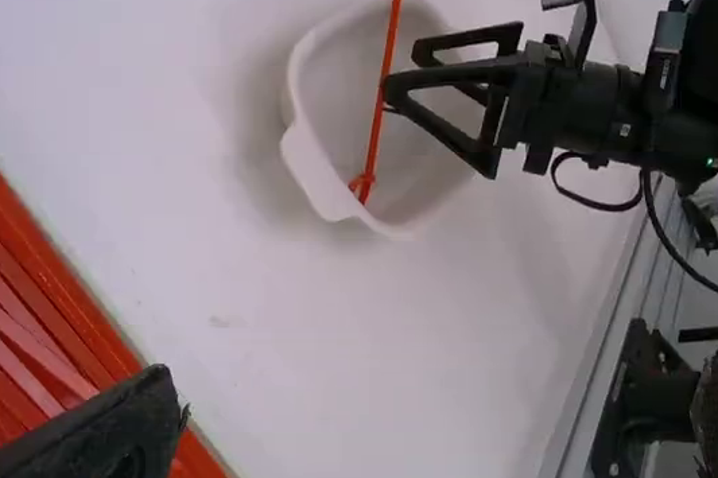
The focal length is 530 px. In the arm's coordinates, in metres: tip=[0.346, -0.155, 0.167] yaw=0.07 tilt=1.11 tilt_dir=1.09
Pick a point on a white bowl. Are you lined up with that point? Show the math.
White bowl: pixel (334, 66)
Spot straight below the gripper: (97, 412)
Gap right in the picture ≈ 0.098 m
Gap up in the picture ≈ 0.231 m
Picture right, in the arm's axes = (cos(yaw), sin(yaw)) = (cos(0.07), sin(0.07)) = (0.998, 0.070)
Picture up, in the arm's axes = (-sin(yaw), cos(yaw)) = (-0.070, 0.998)
Move = gap right × picture right + gap up × picture up = 0.098 × (0.998, 0.070) + 0.231 × (-0.070, 0.998) = (0.082, 0.237) m
Goal = tip + move = (0.346, -0.155) + (0.082, 0.237) = (0.428, 0.082) m
Distance to move = √(0.082² + 0.237²) = 0.251 m
Lined up (within 0.02 m)? 0.251 ≥ 0.02, so no
